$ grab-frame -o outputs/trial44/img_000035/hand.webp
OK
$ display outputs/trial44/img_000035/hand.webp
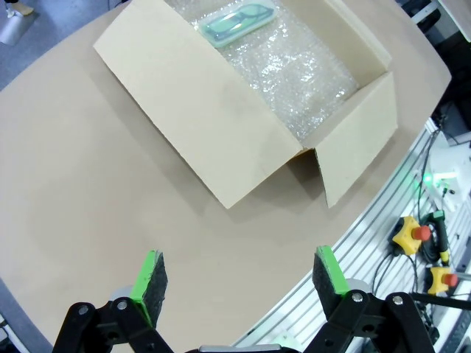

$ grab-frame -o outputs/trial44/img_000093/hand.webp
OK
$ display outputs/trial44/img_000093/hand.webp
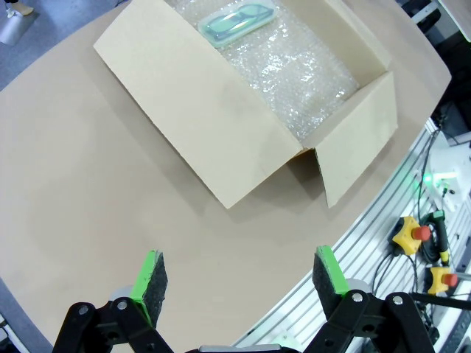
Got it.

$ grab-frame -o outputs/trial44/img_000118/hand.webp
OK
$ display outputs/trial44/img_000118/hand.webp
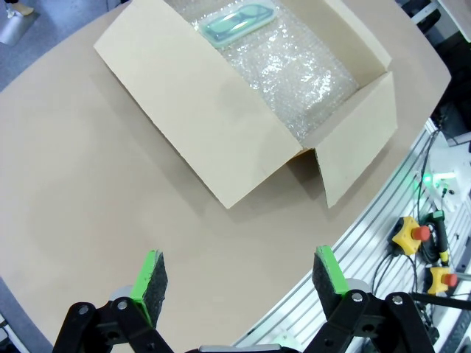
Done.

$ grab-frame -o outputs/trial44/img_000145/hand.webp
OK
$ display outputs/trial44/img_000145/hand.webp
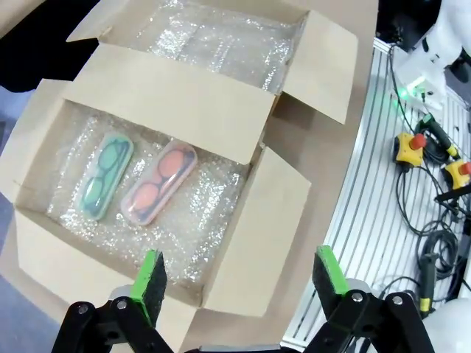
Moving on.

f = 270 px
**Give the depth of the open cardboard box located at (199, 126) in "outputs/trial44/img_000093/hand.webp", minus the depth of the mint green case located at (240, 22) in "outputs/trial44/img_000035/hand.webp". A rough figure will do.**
-77 mm.

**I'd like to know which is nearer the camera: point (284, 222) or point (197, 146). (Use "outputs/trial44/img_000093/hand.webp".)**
Point (197, 146).

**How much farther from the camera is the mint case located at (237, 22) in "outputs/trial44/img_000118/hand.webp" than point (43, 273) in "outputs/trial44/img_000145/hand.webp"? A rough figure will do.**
87 mm.

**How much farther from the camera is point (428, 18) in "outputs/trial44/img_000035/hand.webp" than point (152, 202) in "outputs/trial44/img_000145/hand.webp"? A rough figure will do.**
1026 mm.

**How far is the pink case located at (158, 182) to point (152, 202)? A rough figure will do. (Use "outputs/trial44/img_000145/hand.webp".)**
About 36 mm.

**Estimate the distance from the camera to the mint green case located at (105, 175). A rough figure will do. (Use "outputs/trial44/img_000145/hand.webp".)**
About 448 mm.

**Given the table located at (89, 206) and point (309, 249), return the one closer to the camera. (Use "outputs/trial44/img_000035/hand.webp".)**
The table located at (89, 206).

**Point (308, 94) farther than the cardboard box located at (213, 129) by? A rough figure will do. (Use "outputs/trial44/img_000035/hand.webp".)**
About 105 mm.

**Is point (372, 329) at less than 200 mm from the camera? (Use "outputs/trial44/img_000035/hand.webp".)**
Yep.

